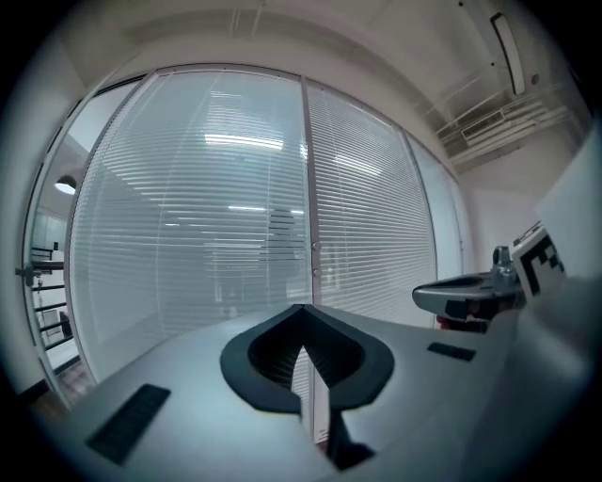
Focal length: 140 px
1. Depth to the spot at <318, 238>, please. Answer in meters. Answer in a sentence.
In camera coordinates, the spot at <318, 238> has a depth of 0.495 m.
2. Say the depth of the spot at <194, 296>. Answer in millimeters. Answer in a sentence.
The spot at <194, 296> sits 336 mm from the camera.
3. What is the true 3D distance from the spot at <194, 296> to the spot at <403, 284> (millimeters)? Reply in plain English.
Straight-line distance, the spot at <194, 296> to the spot at <403, 284>: 893 mm.
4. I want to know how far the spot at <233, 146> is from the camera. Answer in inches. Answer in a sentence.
From where the picture was taken, the spot at <233, 146> is about 16.8 in away.
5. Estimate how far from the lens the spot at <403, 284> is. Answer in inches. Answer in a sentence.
The distance from the camera to the spot at <403, 284> is 25.0 in.
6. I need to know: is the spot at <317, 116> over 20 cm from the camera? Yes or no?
yes
